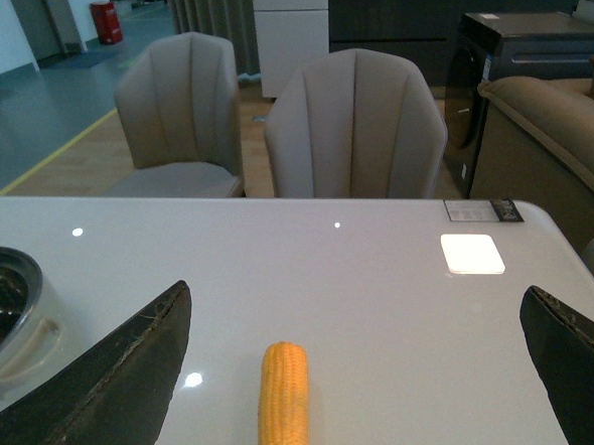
Q1. lateral offset of the corn from the gripper fingers? No need to be exact.
A1. left by 45 millimeters

Q2. From the gripper's perspective, how far above or below its aim is the corn? No need to be exact.
A2. down by 288 millimeters

Q3. if the hand moves 190 millimeters straight ahead, does it still fall short of the corn
(yes/no)
A3. no

